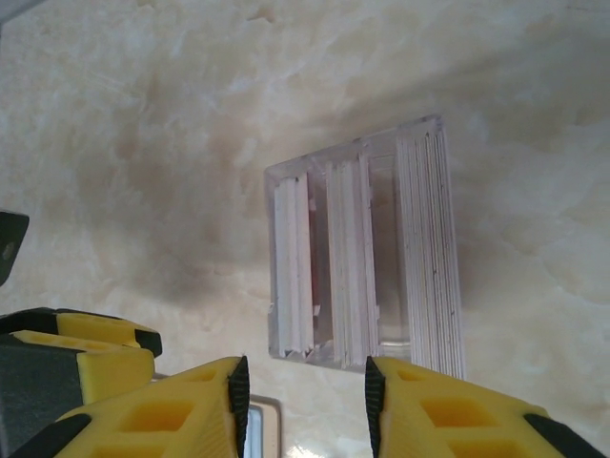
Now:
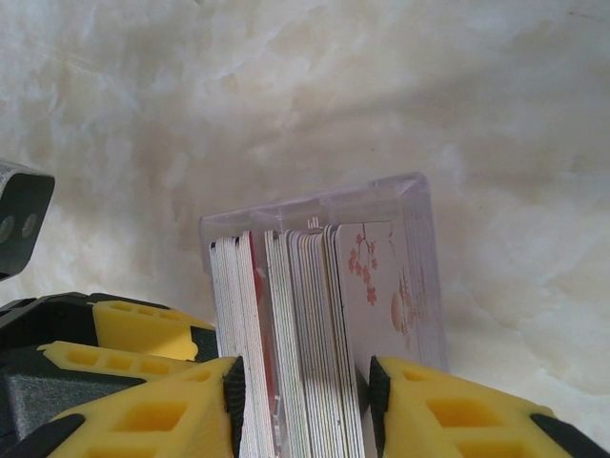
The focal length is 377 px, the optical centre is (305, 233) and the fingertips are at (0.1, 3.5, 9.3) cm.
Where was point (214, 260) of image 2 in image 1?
[278, 195]
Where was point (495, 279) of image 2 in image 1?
[516, 215]
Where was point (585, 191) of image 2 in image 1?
[588, 139]
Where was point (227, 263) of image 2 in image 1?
[287, 196]
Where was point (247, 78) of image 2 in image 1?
[309, 75]
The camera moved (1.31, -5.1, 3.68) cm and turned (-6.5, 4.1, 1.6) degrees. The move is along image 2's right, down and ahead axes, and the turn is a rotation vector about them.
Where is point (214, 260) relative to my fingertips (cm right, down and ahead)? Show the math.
In image 1: (278, 195)
Lens distortion: small
With the camera's turn undone = (278, 195) rotated by (6.5, -4.1, -1.6) degrees = (248, 152)
Disparity in y = 152 - 260 = -108 px
Pixels from centre = 152 - 233 = -81 px
Depth = (focal length * move down - pixels from centre * move ahead) / disparity = (377 * (-5.1) - (-81) * 3.68) / (-108) = (-1922.7 - (-298.08)) / (-108) = -1624.62 / (-108) = 15.0 cm
Right of the camera = (x - centre x) * depth / focal length = (214 - 305) * 15.0 / 377 = -3.6 cm
Down from the camera = (y - centre y) * depth / focal length = (260 - 233) * 15.0 / 377 = 1.1 cm
Offset = (right, down, depth) - fingertips = (-3.6, 1.1, 15.0) - (0.1, 3.5, 9.3) = (-3.7, -2.4, 5.7) cm
Is that point where the fingertips would close? no
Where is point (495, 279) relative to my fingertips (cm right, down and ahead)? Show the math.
In image 1: (516, 215)
Lens distortion: small
With the camera's turn undone = (516, 215) rotated by (6.5, -4.1, -1.6) degrees = (483, 168)
Disparity in y = 168 - 279 = -111 px
Pixels from centre = 168 - 233 = -65 px
Depth = (focal length * move down - pixels from centre * move ahead) / disparity = (377 * (-5.1) - (-65) * 3.68) / (-111) = (-1922.7 - (-239.2)) / (-111) = -1683.5 / (-111) = 15.2 cm
Right of the camera = (x - centre x) * depth / focal length = (495 - 305) * 15.2 / 377 = 7.7 cm
Down from the camera = (y - centre y) * depth / focal length = (279 - 233) * 15.2 / 377 = 1.9 cm
Offset = (right, down, depth) - fingertips = (7.7, 1.9, 15.2) - (0.1, 3.5, 9.3) = (7.6, -1.6, 5.9) cm
Is that point where the fingertips would close? no
